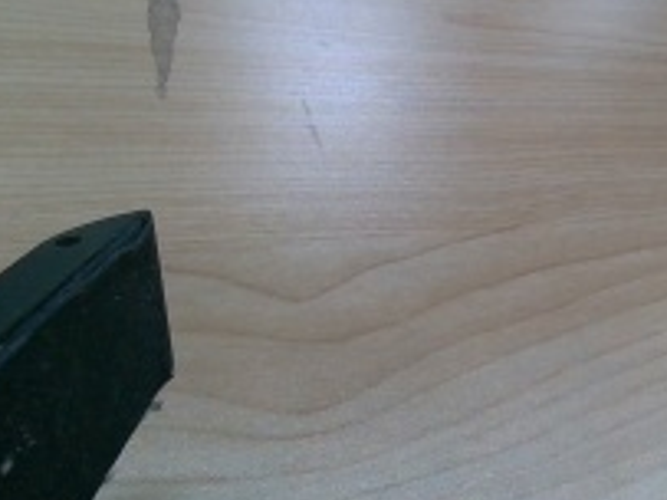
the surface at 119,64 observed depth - 19.0 cm
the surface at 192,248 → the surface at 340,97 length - 6.6 cm
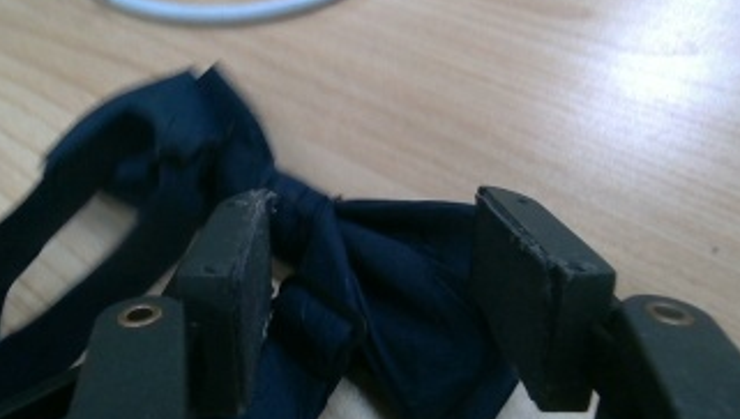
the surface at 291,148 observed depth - 13.5 cm
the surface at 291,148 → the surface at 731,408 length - 10.7 cm
